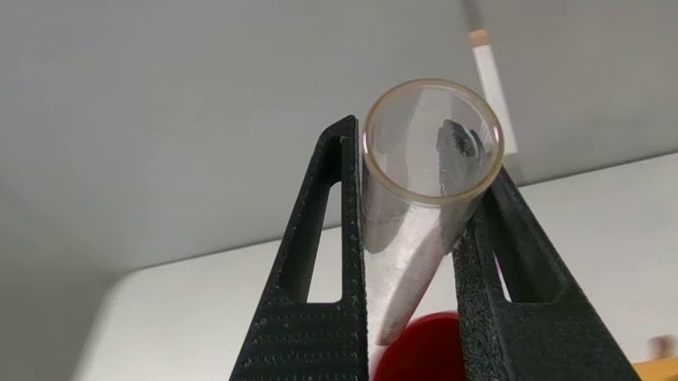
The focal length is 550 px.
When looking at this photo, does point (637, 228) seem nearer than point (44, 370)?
Yes

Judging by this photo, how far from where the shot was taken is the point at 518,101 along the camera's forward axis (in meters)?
0.37

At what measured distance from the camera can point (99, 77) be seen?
0.38 metres

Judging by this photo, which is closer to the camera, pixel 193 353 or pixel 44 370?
pixel 193 353

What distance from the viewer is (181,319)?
489 millimetres

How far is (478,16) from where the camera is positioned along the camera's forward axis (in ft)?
1.05

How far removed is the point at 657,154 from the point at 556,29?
14.8cm

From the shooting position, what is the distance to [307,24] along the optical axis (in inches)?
13.14

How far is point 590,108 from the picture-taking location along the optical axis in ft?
1.21

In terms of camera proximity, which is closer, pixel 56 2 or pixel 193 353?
pixel 56 2

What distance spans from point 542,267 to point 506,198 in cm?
1.8

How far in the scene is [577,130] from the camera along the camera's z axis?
1.265 ft

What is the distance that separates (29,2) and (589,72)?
1.180 ft

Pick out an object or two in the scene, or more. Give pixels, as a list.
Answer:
- emptied glass tube (427,191)

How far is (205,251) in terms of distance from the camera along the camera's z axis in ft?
1.74

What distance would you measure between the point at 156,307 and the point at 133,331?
0.03 meters

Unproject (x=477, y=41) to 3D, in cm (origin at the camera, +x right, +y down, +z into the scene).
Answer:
(8.8, -9.4, 33.4)

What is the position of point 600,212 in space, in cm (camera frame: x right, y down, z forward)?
(19.0, 1.6, 38.9)
